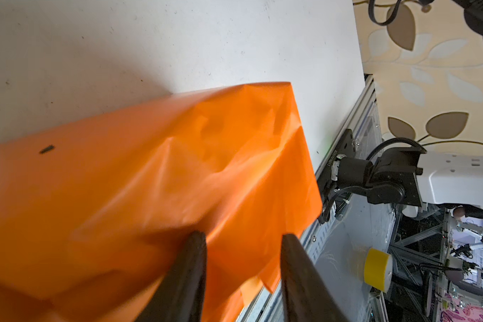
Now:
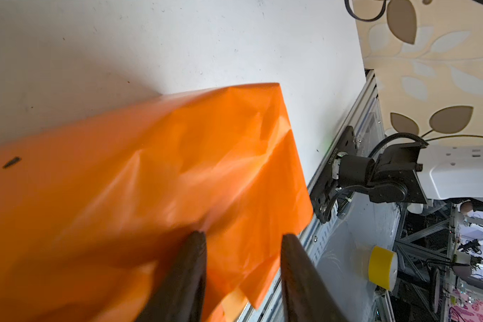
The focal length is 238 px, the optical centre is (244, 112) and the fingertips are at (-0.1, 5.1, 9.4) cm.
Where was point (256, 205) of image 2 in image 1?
[271, 196]
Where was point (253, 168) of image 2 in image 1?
[268, 160]
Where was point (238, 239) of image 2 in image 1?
[254, 230]
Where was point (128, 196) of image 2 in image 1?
[160, 179]
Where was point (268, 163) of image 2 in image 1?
[281, 156]
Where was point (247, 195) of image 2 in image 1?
[263, 185]
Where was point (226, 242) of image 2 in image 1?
[243, 233]
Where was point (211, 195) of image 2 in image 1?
[230, 183]
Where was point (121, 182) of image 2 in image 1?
[152, 167]
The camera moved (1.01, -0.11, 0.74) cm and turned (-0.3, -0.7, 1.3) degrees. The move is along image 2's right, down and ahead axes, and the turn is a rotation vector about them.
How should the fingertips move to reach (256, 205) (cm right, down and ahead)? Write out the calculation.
Match in image 1: (271, 196)
Lens distortion: small
With the camera's turn undone = (271, 196) rotated by (0.3, 0.7, -1.3) degrees = (276, 194)
Shift in x = 276 - 256 = 20 px
Pixels from centre = 276 - 244 = 32 px
Depth = (focal length · move right - pixels from centre · move ahead) / shift = (238 · 1.01 - 32 · 0.74) / 20 = (240.38 - 23.68) / 20 = 216.7 / 20 = 10.8 cm
Right of the camera ≈ 0.5 cm
Down from the camera ≈ 4.0 cm
Offset = (right, down, depth) - fingertips = (0.5, 4.0, 10.8) - (-0.1, 5.1, 9.4) = (0.6, -1.1, 1.4) cm
Between the fingers? no
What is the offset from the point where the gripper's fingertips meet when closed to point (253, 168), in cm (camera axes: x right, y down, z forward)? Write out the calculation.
Match in image 1: (268, 160)
Lens distortion: small
With the camera's turn undone = (268, 160) rotated by (0.3, 0.7, -1.3) degrees = (272, 158)
Shift in x = 272 - 253 = 19 px
Pixels from centre = 272 - 244 = 28 px
Depth = (focal length · move right - pixels from centre · move ahead) / shift = (238 · 1.01 - 28 · 0.74) / 19 = (240.38 - 20.72) / 19 = 219.66 / 19 = 11.6 cm
Right of the camera ≈ 0.4 cm
Down from the camera ≈ 2.5 cm
Offset = (right, down, depth) - fingertips = (0.4, 2.5, 11.6) - (-0.1, 5.1, 9.4) = (0.5, -2.6, 2.2) cm
Between the fingers? no
